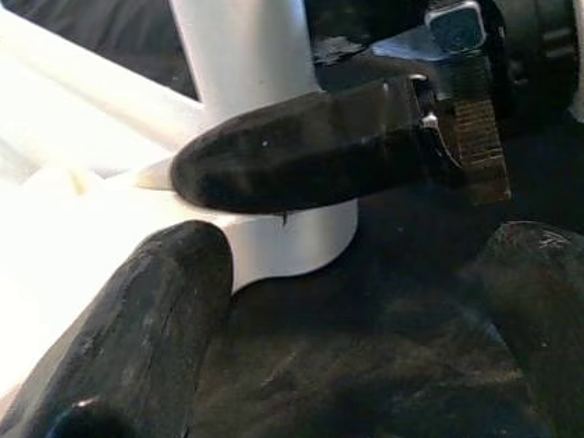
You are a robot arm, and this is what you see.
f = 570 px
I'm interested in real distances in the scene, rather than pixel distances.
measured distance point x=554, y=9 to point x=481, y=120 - 27 mm
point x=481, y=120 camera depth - 120 mm
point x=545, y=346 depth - 79 mm
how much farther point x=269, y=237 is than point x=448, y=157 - 65 mm
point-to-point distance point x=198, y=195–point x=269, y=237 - 40 mm
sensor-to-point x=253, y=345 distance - 189 mm
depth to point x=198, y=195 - 154 mm
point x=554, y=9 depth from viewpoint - 113 mm
